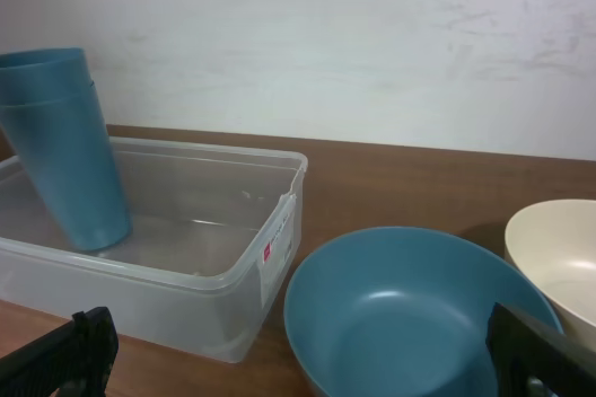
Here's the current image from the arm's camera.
How far must the jaws travel forward to reach the level of the blue bowl near column 397, row 289?
The blue bowl near column 397, row 289 is 18 centimeters ahead.
Give me the in-plane correction for aiming the gripper at the blue cup near column 36, row 76.
It needs 21 centimeters to the left and 3 centimeters up.
Tool tip moves 20 centimeters along its heading. Still short of the container near column 186, row 280 afterwards?
no
is the container near column 186, row 280 left of the jaws
yes
Find the left/right offset of the blue bowl near column 397, row 289 relative to the tips of the gripper.
9 centimeters to the right to line up with the blue bowl near column 397, row 289.
What forward advance puts the fingertips level with the blue cup near column 36, row 76?
24 centimeters in the pointing direction.
